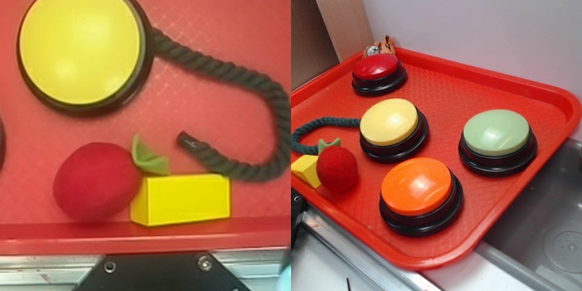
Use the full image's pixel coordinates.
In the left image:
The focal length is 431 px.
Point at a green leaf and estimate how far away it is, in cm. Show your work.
Location: (147, 159)
Edge pixels: (131, 146), (168, 174)
Span in the image = sqrt((168 - 131)^2 + (174 - 146)^2) = 46 px
Real span: about 2.8 cm
Distance from the camera = focal length * real span / span in the image = 431 * 2.8 / 46 = 26.2 cm
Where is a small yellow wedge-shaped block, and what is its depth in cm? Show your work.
Location: (179, 200)
Edge pixels: (178, 176), (182, 222)
Span in the image = sqrt((182 - 178)^2 + (222 - 176)^2) = 46 px
Real span: about 2.9 cm
Distance from the camera = focal length * real span / span in the image = 431 * 2.9 / 46 = 27.2 cm
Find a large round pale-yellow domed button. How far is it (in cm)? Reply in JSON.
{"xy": [79, 44], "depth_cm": 25.2}
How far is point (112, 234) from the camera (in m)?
0.269
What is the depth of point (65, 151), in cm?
28.3
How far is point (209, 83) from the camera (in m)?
0.287
